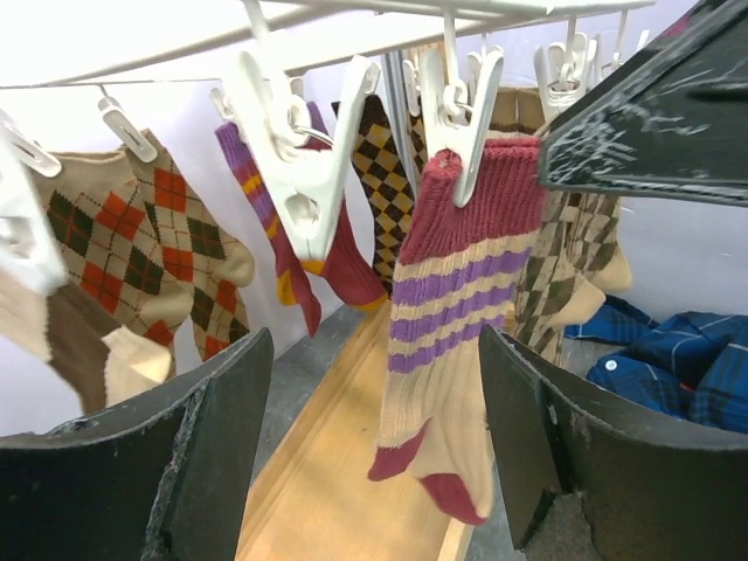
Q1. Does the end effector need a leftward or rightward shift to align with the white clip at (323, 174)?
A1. left

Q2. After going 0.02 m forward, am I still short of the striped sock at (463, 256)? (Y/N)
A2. Y

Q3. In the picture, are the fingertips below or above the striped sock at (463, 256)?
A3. below

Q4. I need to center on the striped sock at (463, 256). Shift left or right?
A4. right

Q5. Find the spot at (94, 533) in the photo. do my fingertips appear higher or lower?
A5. higher

